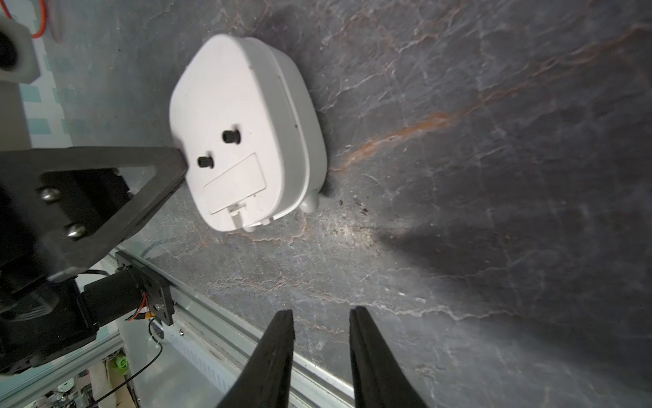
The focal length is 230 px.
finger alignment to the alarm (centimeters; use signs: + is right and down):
[-3.9, -6.2]
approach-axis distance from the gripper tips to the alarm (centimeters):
5.4
